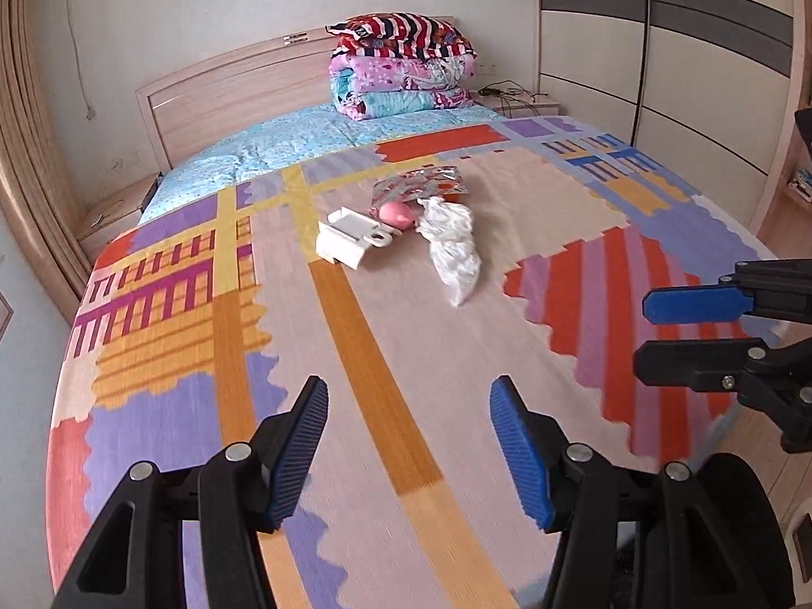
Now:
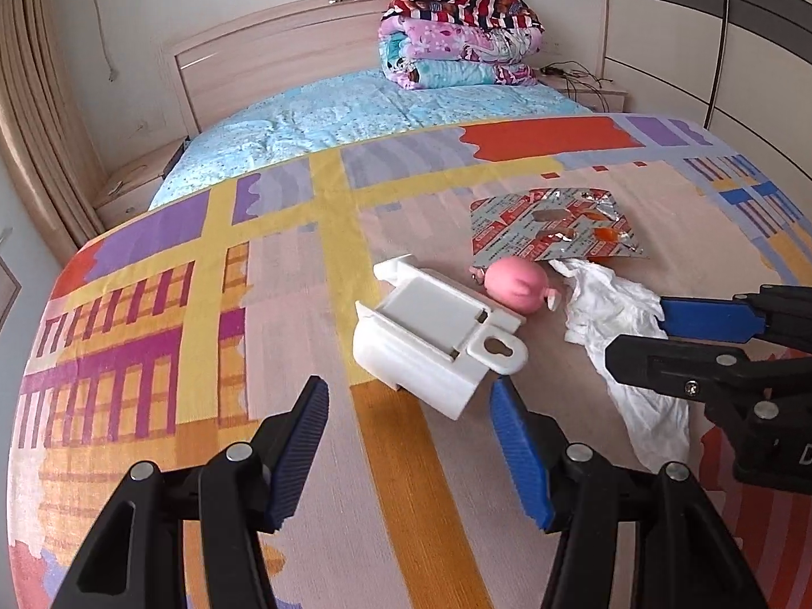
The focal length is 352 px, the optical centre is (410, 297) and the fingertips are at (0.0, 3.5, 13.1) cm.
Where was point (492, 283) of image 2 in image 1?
[382, 215]
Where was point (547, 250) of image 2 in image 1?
[409, 196]
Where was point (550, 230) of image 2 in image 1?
[412, 188]
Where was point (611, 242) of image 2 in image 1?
[446, 188]
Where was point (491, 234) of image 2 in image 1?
[381, 195]
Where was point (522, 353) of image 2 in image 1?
[389, 238]
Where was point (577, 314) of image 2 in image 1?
[421, 219]
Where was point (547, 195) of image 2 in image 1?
[415, 173]
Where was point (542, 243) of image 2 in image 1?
[407, 194]
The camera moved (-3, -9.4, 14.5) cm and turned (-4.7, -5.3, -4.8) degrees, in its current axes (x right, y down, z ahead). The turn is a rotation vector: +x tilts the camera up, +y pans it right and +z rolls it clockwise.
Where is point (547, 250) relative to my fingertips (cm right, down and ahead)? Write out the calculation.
Match in image 1: (409, 196)
Lens distortion: too large to triangulate
Estimated depth: about 16.1 cm
Right of the camera: about 6.7 cm
Down from the camera: about -2.3 cm
Offset = (right, down, depth) - fingertips = (6.7, -2.3, 16.1) - (0.0, 3.5, 13.1) = (6.7, -5.8, 3.0) cm
If I closed now, would that point be between the fingertips? no
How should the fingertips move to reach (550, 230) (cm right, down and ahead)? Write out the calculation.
Match in image 1: (412, 188)
Lens distortion: too large to triangulate
Estimated depth: about 16.9 cm
Right of the camera: about 7.2 cm
Down from the camera: about -3.5 cm
Offset = (right, down, depth) - fingertips = (7.2, -3.5, 16.9) - (0.0, 3.5, 13.1) = (7.2, -7.0, 3.8) cm
If I closed now, would that point be between the fingertips? no
